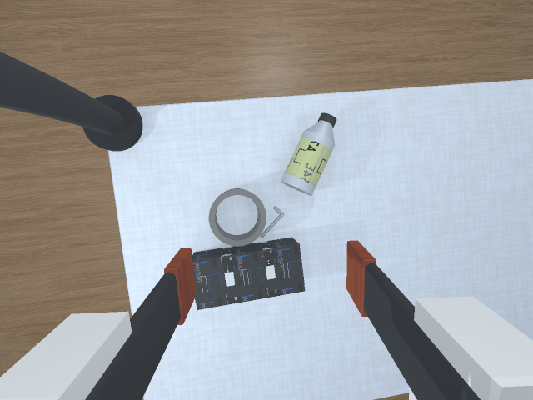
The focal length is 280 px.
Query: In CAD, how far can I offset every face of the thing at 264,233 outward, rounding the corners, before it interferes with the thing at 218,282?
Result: around 0.3 inches
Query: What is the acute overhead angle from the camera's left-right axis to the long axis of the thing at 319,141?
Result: around 65 deg
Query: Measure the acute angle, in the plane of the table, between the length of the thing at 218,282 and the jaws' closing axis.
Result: around 5 deg
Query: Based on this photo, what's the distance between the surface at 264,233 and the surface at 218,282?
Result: around 4.7 inches
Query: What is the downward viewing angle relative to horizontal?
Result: around 82 deg
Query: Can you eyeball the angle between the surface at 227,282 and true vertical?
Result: around 90 deg
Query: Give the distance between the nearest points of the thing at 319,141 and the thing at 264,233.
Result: around 1.7 inches
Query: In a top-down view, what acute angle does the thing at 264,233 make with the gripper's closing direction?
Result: around 44 deg
